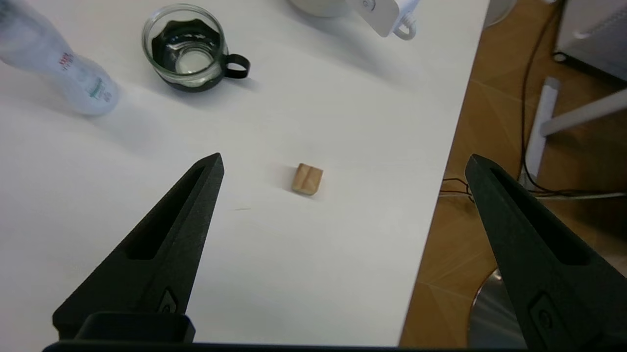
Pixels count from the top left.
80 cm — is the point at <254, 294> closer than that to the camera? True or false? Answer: True.
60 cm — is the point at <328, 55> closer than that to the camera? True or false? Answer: True.
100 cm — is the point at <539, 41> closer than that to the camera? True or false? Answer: False.
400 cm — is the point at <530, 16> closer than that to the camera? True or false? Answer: True.
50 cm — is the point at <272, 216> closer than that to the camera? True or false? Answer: True.
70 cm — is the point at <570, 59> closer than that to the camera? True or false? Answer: False.
